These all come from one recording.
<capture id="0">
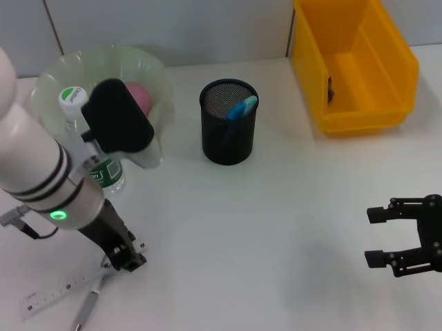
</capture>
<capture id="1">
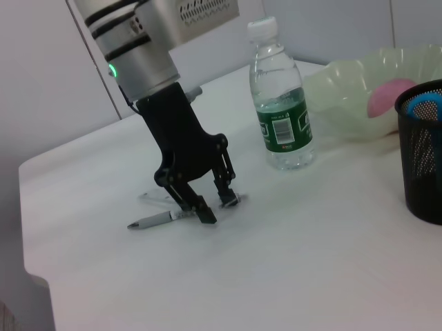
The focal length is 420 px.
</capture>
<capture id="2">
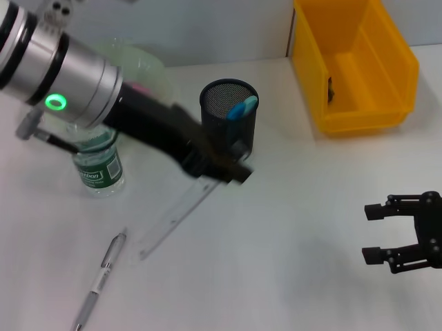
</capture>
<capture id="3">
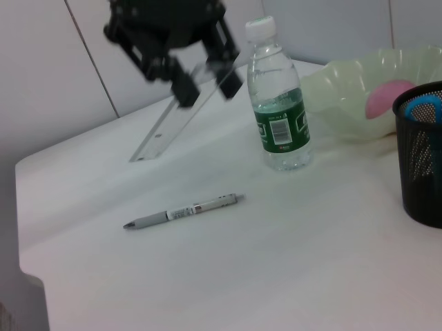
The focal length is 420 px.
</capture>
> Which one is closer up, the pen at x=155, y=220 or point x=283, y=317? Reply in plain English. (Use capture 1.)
Of point x=283, y=317 and the pen at x=155, y=220, the one nearer the lens is point x=283, y=317.
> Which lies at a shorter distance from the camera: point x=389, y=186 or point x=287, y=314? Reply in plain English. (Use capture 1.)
The nearer to the camera, of point x=389, y=186 and point x=287, y=314, is point x=287, y=314.
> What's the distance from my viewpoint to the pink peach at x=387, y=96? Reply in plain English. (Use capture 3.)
From where the picture was taken, the pink peach at x=387, y=96 is about 50.6 cm away.
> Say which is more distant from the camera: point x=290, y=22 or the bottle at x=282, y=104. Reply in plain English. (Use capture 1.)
Of the pair point x=290, y=22 and the bottle at x=282, y=104, the one farther out is point x=290, y=22.
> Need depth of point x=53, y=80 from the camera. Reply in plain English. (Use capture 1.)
The distance between the lens and point x=53, y=80 is 81.1 cm.
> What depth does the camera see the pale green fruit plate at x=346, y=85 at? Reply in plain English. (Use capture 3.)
The pale green fruit plate at x=346, y=85 has a depth from the camera of 63.5 cm.
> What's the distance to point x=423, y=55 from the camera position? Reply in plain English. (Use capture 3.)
Relative to the camera, point x=423, y=55 sits at a depth of 59.0 cm.
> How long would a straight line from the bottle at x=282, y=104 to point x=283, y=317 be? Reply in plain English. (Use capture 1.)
Point x=283, y=317 lies at a distance from the bottle at x=282, y=104 of about 23.8 cm.
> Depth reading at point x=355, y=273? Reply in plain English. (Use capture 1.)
The depth of point x=355, y=273 is 34.9 cm.
